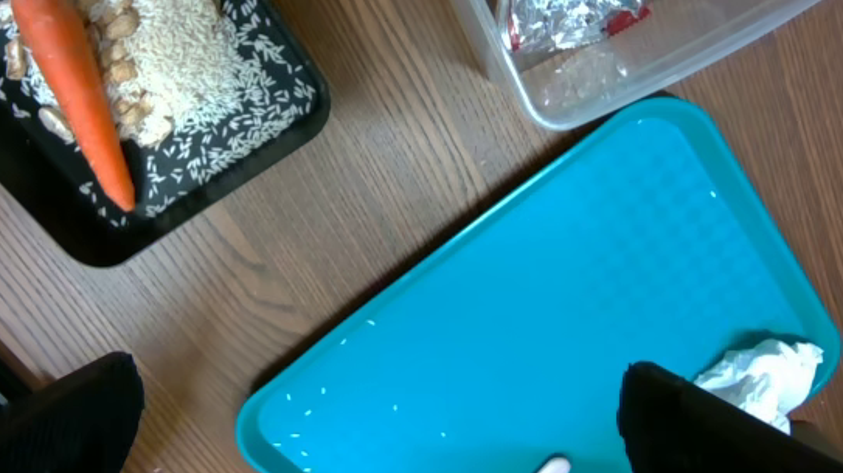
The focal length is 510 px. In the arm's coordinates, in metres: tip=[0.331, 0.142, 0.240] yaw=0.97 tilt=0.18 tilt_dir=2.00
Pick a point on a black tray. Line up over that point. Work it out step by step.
Black tray: at (41, 169)
Where the gripper would land: (346, 140)
Gap right in the image ~ -0.190 m
Gap up in the image ~ -0.015 m
Image right, in the arm's axes = (cos(yaw), sin(yaw)) = (cos(0.97), sin(0.97)) = (0.565, 0.825)
Image up, in the arm's axes = (-sin(yaw), cos(yaw)) = (-0.825, 0.565)
Move = gap right * image right + gap up * image up = -0.190 * (0.565, 0.825) + (-0.015) * (-0.825, 0.565) = (-0.095, -0.165) m
New position = tip + move = (0.331, 0.142) + (-0.095, -0.165) = (0.236, -0.023) m
Length of the move = sqrt((-0.095)**2 + (-0.165)**2) = 0.190 m
Lined up to begin with (within 0.02 m)? 0.190 >= 0.02, so no
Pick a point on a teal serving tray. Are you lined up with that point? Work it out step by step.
Teal serving tray: at (623, 265)
Where the gripper would land: (346, 140)
Gap right in the image ~ 0.203 m
Gap up in the image ~ -0.093 m
Image right, in the arm's axes = (cos(yaw), sin(yaw)) = (cos(0.97), sin(0.97)) = (0.565, 0.825)
Image up, in the arm's axes = (-sin(yaw), cos(yaw)) = (-0.825, 0.565)
Move = gap right * image right + gap up * image up = 0.203 * (0.565, 0.825) + (-0.093) * (-0.825, 0.565) = (0.191, 0.115) m
New position = tip + move = (0.331, 0.142) + (0.191, 0.115) = (0.522, 0.257) m
Length of the move = sqrt(0.191**2 + 0.115**2) = 0.223 m
Lined up (within 0.02 m)? 0.223 >= 0.02, so no
